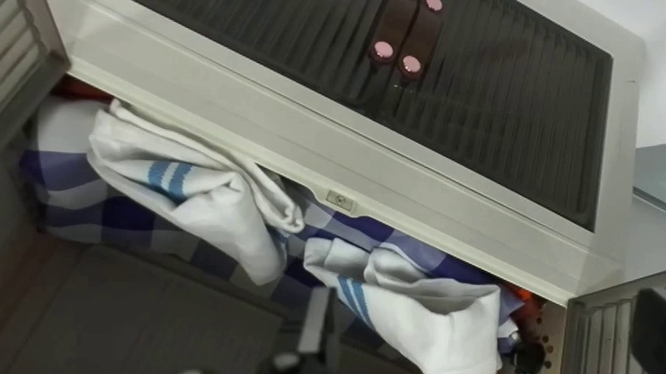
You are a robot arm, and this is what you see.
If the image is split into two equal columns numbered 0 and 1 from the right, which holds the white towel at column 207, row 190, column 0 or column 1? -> column 1
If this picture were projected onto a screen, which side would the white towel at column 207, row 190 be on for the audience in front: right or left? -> left
